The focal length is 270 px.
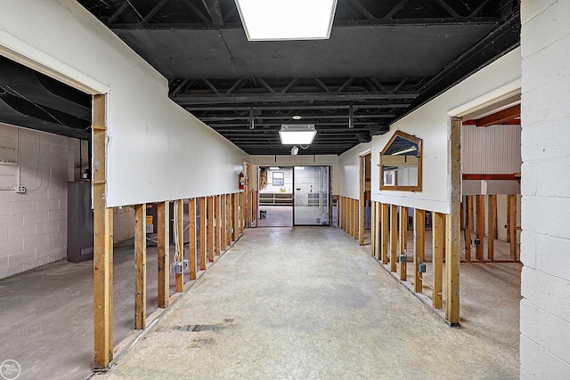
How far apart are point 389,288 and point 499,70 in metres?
2.75

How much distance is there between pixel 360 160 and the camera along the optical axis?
6.47 m

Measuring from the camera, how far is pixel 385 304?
317cm

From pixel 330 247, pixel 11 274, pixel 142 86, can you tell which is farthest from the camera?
pixel 330 247

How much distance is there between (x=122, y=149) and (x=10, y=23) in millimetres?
985

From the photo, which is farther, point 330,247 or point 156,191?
point 330,247

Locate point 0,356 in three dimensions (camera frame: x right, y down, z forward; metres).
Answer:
(-2.26, 1.33, 2.18)

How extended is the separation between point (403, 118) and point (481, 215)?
2.55 metres

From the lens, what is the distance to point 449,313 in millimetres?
2715

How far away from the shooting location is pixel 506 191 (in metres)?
4.75

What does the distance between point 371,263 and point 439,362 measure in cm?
274

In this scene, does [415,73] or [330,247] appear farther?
[330,247]

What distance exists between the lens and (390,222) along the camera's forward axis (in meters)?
4.34

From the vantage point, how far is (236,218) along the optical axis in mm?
6848

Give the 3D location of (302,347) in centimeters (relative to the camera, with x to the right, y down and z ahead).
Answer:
(15, 133, 231)

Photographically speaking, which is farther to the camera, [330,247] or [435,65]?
[330,247]

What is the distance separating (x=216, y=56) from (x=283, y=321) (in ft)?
8.53

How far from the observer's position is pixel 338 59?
8.21 ft

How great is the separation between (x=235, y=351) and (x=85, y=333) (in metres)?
1.45

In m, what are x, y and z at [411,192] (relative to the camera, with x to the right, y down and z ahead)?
(1.68, 0.04, 3.66)

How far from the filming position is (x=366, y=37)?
2.14 meters

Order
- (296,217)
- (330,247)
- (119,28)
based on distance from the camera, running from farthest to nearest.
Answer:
1. (296,217)
2. (330,247)
3. (119,28)

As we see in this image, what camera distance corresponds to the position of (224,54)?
7.91 ft
